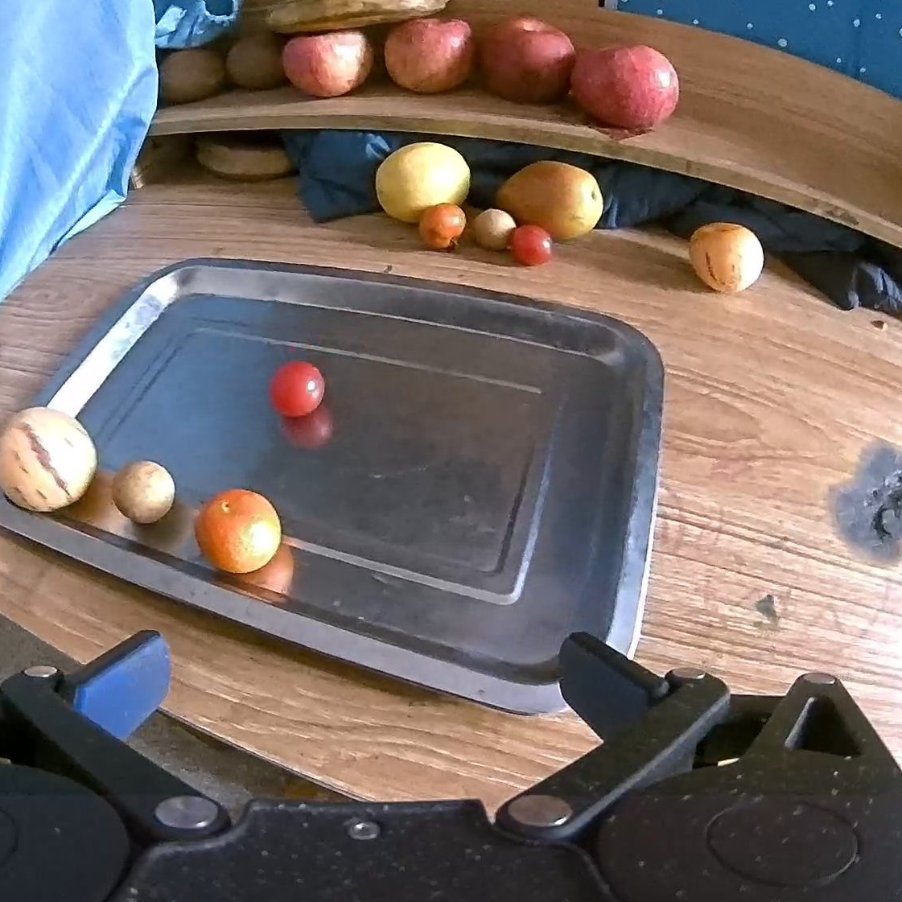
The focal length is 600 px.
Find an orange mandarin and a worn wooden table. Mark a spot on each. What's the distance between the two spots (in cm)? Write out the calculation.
Orange mandarin: pixel (237, 530), depth ≈ 21.2 cm
Worn wooden table: pixel (759, 454), depth ≈ 23.0 cm
Offset across the image ≈ 22.6 cm
Depth offset = 23.0 - 21.2 = 1.8 cm
Distance = √(offset across the image² + depth offset²) = √(22.6² + 1.8²) = 22.7 cm
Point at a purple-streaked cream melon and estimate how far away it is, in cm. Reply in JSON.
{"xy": [43, 471], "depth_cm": 23.2}
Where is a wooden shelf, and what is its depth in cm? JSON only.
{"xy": [784, 125], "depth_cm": 28.8}
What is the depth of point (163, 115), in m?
0.402
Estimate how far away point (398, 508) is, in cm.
23.8
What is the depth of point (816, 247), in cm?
28.3
